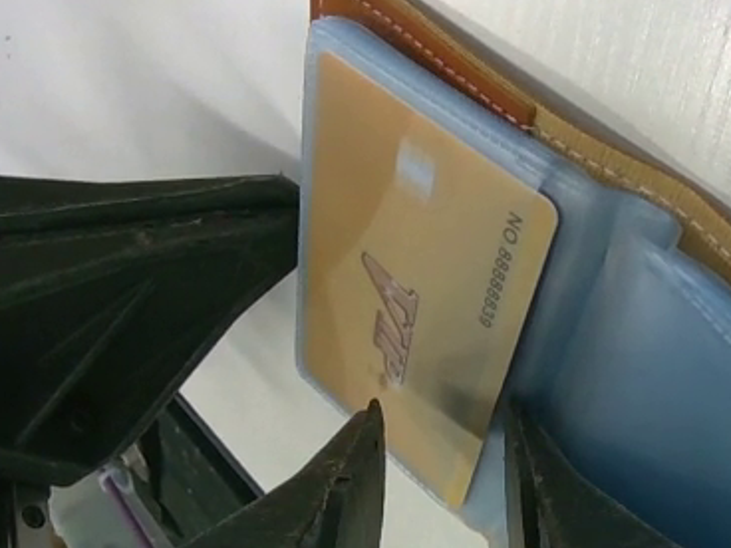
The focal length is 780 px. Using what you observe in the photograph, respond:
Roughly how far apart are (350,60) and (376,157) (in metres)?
0.016

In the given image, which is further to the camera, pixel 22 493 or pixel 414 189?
pixel 22 493

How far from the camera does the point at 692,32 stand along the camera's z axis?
0.307 ft

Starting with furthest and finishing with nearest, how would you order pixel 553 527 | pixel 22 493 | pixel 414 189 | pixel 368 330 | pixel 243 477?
1. pixel 243 477
2. pixel 22 493
3. pixel 368 330
4. pixel 414 189
5. pixel 553 527

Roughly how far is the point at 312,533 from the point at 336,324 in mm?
84

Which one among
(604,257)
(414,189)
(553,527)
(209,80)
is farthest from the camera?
(209,80)

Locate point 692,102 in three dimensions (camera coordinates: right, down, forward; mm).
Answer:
(42, -22, 96)

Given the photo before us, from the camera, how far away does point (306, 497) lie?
100 mm

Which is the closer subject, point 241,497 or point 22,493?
point 22,493

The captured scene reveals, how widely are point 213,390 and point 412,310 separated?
0.171 meters

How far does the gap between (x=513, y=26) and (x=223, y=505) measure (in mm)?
286

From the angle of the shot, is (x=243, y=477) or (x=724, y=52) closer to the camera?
(x=724, y=52)

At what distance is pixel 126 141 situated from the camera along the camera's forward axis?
0.906 ft

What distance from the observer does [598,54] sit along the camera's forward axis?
0.348 ft

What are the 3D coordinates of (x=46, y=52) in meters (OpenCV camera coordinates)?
(-0.116, -0.081, 0.311)

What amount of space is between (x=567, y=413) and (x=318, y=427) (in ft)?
0.399

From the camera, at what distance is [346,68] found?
134mm

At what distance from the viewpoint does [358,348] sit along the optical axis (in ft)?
0.547

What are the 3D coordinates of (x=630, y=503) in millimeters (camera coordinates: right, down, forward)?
(40, 35, 112)

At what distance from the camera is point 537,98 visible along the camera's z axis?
0.118 meters

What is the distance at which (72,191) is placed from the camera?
17.2 centimetres

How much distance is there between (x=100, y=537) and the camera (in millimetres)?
671
